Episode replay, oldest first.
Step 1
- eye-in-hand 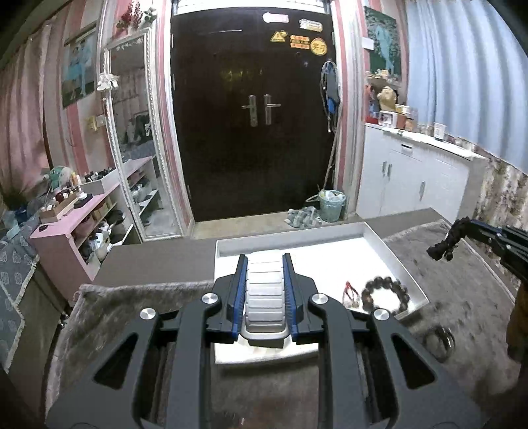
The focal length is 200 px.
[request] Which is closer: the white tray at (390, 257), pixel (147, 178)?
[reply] The white tray at (390, 257).
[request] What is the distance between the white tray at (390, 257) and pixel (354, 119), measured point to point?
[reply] Approximately 1.52 m.
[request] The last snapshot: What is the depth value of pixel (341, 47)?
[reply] The camera is 1.29 m from pixel (341, 47).
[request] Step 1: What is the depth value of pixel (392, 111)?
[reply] I'd estimate 1.26 m.
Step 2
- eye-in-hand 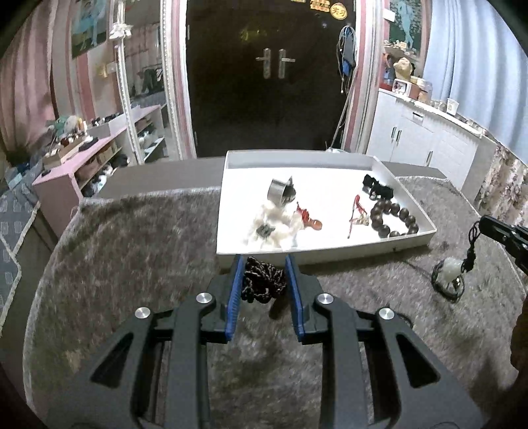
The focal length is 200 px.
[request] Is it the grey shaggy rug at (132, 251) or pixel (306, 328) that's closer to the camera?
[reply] Pixel (306, 328) is the nearer one.
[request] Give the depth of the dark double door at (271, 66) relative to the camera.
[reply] Somewhere near 1.39 m.
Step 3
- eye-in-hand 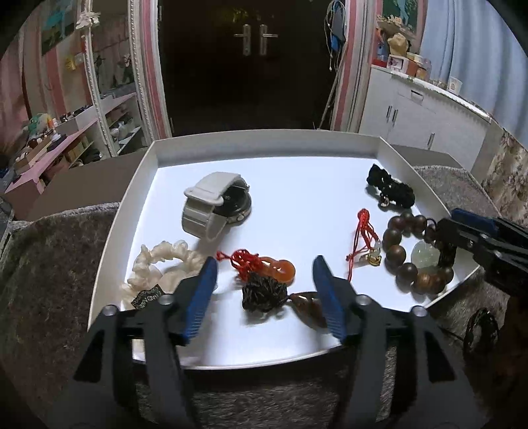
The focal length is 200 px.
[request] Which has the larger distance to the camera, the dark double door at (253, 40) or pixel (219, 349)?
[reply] The dark double door at (253, 40), I'd say.
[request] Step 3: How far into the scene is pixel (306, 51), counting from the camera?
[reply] Looks like 1.23 m.
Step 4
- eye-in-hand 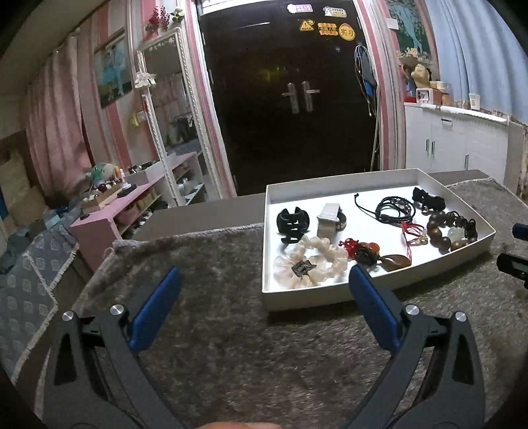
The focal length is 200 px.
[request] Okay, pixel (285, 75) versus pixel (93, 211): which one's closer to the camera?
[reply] Pretty sure it's pixel (93, 211).
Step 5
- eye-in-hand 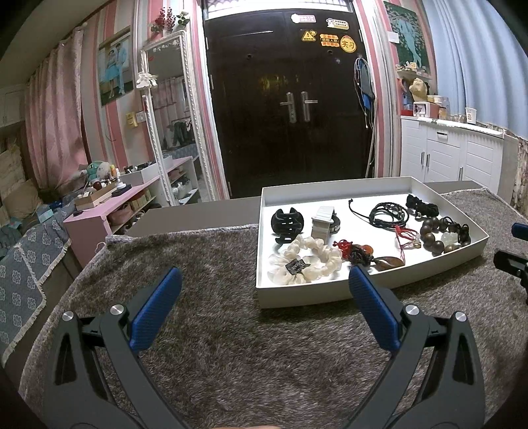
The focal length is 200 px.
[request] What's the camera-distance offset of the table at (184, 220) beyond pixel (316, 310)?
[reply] by 0.21 m
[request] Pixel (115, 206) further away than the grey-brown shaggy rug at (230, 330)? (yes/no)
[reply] Yes
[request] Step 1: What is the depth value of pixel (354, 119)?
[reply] About 1.47 m from the camera.
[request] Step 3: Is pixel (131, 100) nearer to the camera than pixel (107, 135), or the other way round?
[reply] Pixel (107, 135) is closest.
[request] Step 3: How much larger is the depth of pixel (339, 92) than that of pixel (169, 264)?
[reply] I'd say 1.33 m.
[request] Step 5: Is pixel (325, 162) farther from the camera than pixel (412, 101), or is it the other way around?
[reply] That's pixel (325, 162).
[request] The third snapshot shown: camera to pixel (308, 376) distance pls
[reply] Somewhere near 0.10 m.
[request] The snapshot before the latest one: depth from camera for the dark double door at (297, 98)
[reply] 1.53 m.
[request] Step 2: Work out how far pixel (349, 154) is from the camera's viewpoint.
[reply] 0.41 m, roughly.
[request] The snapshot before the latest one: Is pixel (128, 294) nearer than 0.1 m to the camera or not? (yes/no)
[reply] No
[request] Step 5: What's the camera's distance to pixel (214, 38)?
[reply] 1.29 m or so.
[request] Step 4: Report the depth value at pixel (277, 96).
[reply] Approximately 1.53 m.
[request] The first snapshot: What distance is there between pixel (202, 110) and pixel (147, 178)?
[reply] The distance is about 1.02 m.
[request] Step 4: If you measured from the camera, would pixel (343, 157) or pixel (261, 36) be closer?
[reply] That would be pixel (261, 36).
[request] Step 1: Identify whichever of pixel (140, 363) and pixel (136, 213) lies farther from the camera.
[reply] Looks like pixel (136, 213).
